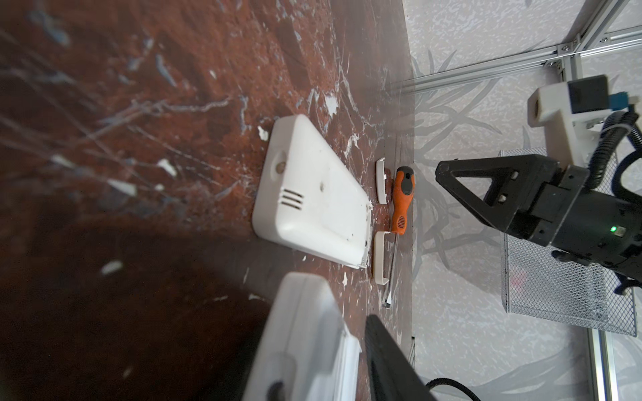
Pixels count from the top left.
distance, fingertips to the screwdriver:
29.8 centimetres
